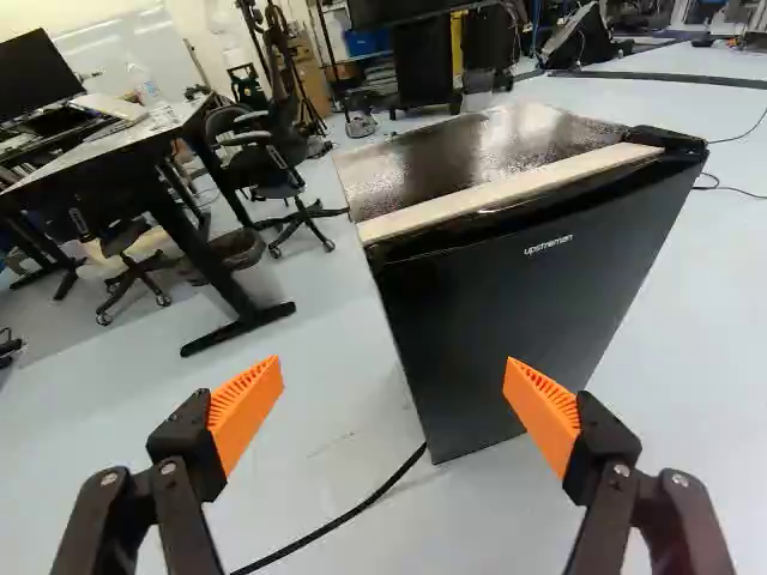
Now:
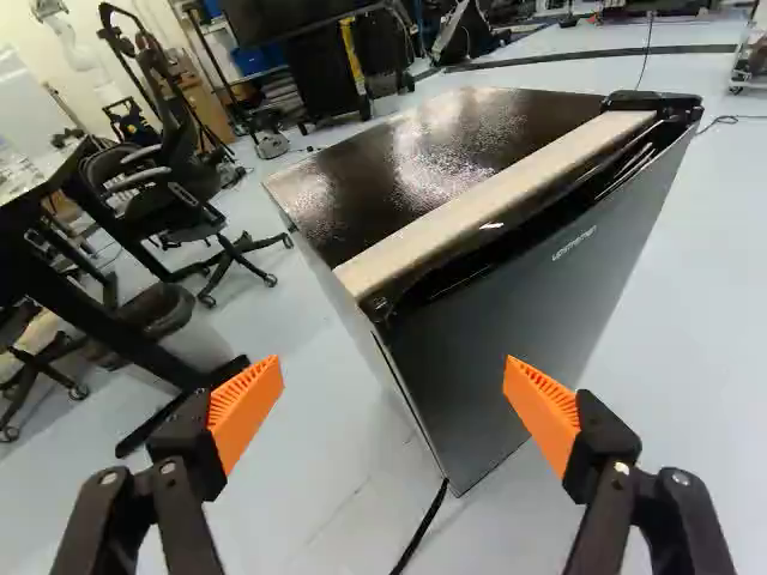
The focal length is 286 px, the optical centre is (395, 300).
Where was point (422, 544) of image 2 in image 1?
[391, 492]
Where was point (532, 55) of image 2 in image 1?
[649, 71]
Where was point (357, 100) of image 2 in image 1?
[451, 92]
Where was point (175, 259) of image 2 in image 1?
[258, 211]
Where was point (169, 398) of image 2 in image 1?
[228, 321]
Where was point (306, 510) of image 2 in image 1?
[309, 435]
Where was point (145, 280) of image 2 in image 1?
[232, 224]
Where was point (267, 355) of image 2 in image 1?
[311, 307]
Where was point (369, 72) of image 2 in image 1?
[470, 66]
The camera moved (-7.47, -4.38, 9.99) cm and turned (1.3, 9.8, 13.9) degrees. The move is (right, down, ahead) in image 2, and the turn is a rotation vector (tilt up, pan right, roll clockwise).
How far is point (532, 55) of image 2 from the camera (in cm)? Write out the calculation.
Match in image 1: (649, 71)
Lens distortion: too large to triangulate
Depth ≈ 386.0 cm
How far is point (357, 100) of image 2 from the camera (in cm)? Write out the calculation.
Match in image 1: (451, 92)
Lens distortion: small
Corrected for the turn = (451, 92) rotated by (-1.3, -9.8, -13.9) degrees = (352, 101)
Disparity in x = 352 - 357 = -5 px, too small to triangulate
Depth ≈ 347.4 cm
